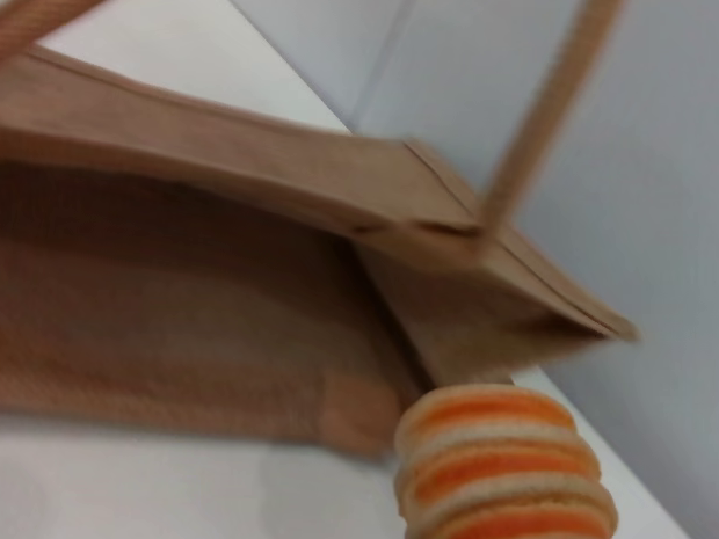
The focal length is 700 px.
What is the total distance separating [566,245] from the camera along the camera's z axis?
415 millimetres

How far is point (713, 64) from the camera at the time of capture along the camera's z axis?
1.090ft

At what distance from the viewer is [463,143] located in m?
0.48

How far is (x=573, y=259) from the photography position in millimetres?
414

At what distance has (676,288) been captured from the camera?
36.7 centimetres

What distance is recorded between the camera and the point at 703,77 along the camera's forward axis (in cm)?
33.7

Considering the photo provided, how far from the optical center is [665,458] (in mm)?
379

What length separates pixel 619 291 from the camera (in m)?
0.39

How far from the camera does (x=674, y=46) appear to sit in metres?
0.34
